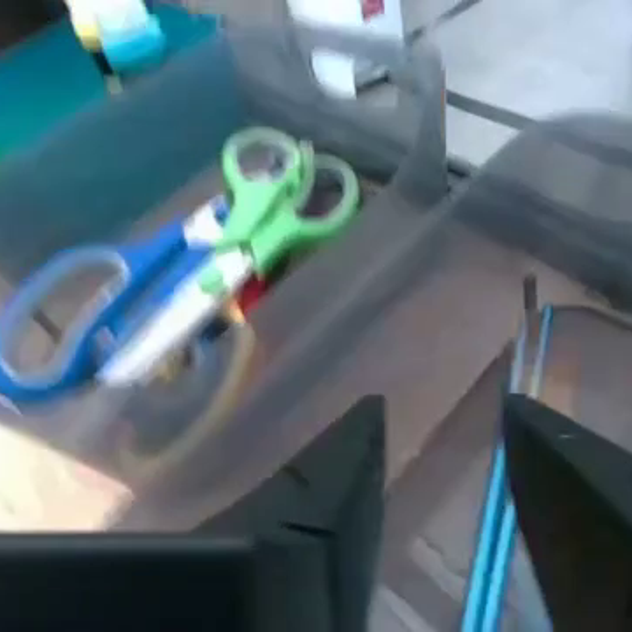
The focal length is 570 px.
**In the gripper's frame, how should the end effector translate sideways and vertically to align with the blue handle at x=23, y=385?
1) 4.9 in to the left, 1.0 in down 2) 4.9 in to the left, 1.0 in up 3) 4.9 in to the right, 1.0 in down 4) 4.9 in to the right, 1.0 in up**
1

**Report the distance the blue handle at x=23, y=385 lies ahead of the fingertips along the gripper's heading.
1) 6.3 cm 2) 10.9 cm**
1

